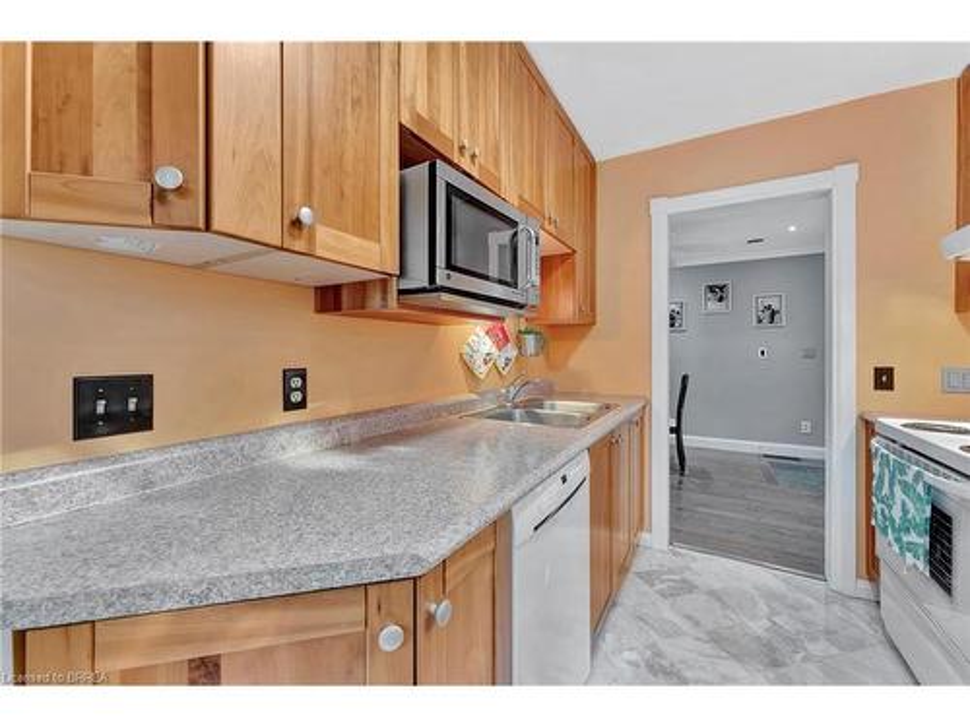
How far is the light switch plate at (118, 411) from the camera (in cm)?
82.3
